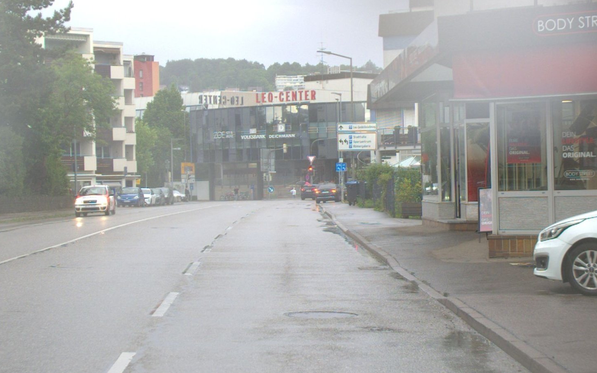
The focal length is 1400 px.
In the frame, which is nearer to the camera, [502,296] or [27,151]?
[502,296]

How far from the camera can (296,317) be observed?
15102 millimetres

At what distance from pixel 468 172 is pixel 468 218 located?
106 centimetres

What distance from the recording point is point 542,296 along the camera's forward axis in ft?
53.9

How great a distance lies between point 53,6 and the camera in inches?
2726

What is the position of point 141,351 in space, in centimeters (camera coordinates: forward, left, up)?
(1218, 136, -142)

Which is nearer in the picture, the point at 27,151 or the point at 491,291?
the point at 491,291

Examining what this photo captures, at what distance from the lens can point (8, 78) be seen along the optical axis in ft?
224

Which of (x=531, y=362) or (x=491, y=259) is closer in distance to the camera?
(x=531, y=362)

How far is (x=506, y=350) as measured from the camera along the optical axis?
1197 centimetres

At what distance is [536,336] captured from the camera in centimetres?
1229

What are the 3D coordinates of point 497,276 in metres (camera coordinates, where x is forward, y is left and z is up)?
(19.57, -2.76, -1.25)

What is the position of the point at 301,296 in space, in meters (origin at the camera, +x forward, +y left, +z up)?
(17.51, -0.04, -1.36)

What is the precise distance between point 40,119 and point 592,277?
194 ft

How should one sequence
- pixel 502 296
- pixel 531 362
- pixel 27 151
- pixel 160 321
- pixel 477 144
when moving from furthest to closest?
pixel 27 151, pixel 477 144, pixel 502 296, pixel 160 321, pixel 531 362

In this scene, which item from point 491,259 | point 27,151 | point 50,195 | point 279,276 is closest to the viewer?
point 279,276

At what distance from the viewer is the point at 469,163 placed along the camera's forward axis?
3262 cm

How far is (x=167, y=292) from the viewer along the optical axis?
17990 mm

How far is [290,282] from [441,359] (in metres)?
8.39

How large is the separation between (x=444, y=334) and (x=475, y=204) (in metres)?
18.0

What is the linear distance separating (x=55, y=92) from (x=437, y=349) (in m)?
59.6

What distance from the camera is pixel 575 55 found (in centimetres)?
2084

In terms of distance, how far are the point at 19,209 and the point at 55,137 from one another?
5.64m
